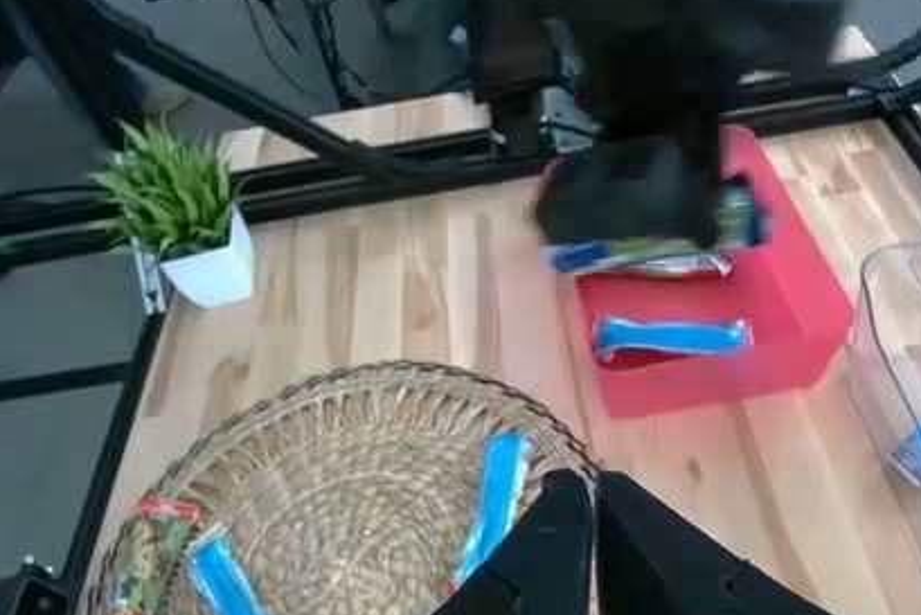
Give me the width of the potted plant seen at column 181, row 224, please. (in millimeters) 102 mm
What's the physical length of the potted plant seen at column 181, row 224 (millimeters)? 157 mm
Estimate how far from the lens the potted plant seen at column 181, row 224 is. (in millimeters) 604 mm
